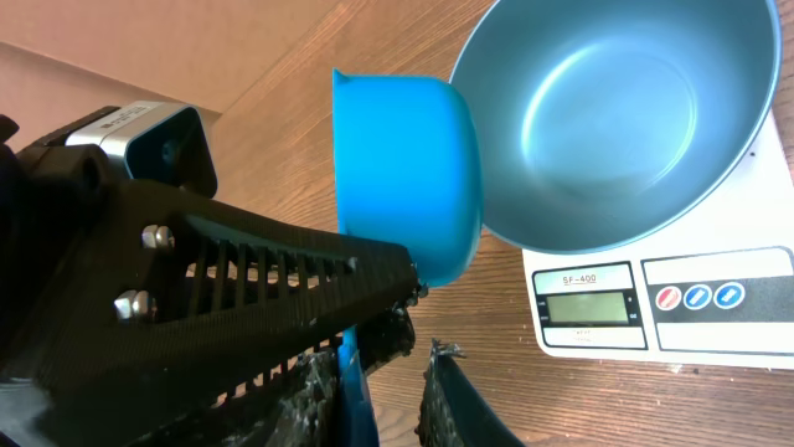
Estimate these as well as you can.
Give the horizontal offset in the image from the fingertips to the white scale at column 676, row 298. A rough figure will do. Spell it out.
Right seventeen centimetres
Determine the axial distance between the fingertips and the small blue scoop. A rough figure will do. Spell it out.
Five centimetres
To point directly at the small blue scoop, which way does the arm need to shift in the wrist camera view, upward or downward?
Up
Looking at this photo, what's the depth of the white scale? A rough figure will do. Spell it out.
Twenty-four centimetres
